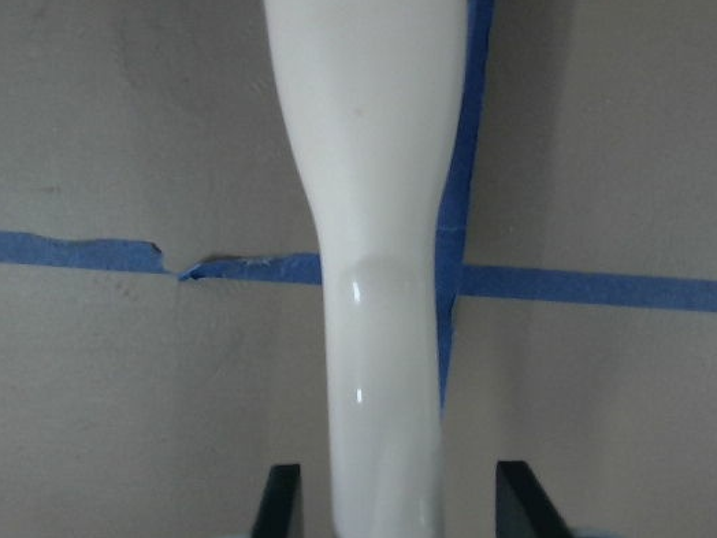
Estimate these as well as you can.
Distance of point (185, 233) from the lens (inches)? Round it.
Approximately 7 inches.
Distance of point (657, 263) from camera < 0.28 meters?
yes
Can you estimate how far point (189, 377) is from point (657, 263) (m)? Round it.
Just about 0.15 meters.
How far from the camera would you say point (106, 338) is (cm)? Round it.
Roughly 20 centimeters.
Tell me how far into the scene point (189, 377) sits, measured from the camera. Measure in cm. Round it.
Close to 20 centimeters.
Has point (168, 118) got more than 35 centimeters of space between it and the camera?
no
